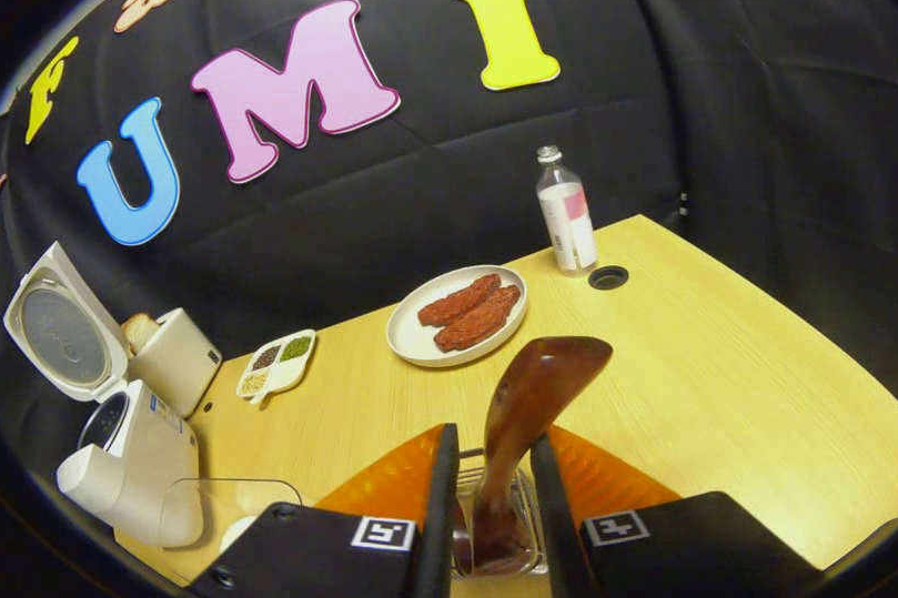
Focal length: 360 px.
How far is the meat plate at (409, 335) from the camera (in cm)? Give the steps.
Physical span ≈ 19.9 cm
Edge pixels: (388, 340), (528, 294)
Span in the image = √((528 - 388)² + (340 - 294)²) = 147 px
Depth = focal length · physical span / span in the image = 360 · 19.9 / 147 = 48.7 cm
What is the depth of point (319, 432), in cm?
34.3
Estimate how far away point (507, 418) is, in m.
0.108
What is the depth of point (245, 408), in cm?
41.8
